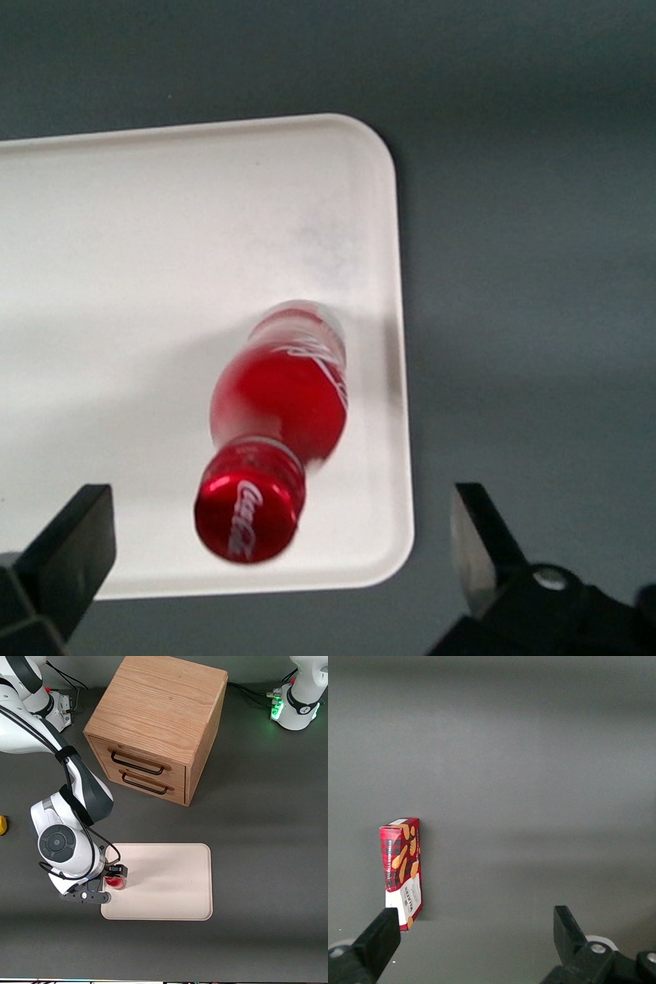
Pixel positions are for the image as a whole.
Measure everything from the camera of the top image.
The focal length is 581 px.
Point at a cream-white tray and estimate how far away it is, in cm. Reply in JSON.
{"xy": [20, 309], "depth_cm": 32.2}
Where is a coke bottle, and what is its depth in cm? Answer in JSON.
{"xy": [276, 416], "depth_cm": 18.1}
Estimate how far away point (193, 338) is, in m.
0.323
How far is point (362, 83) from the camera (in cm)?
30.2
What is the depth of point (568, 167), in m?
0.307
